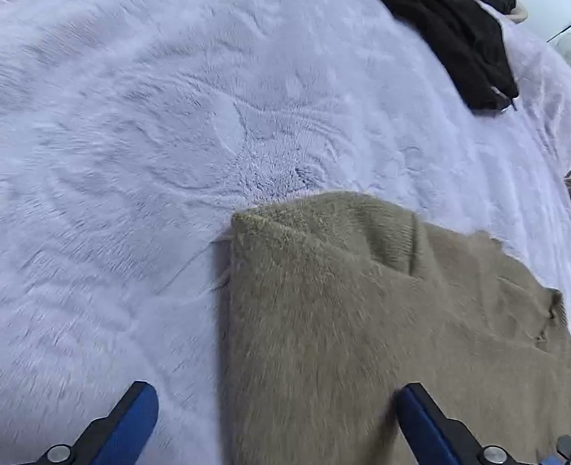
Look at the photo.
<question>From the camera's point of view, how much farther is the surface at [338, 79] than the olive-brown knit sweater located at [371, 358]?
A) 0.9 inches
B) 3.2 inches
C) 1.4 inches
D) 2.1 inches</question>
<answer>B</answer>
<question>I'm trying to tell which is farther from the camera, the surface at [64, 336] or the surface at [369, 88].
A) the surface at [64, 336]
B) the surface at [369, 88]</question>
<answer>B</answer>
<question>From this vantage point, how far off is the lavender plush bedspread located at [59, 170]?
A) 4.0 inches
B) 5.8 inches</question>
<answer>A</answer>
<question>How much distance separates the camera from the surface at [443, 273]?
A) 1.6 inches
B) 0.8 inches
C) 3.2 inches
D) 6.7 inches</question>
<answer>D</answer>
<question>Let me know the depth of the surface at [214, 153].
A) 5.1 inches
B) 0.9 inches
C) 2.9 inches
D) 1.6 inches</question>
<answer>A</answer>
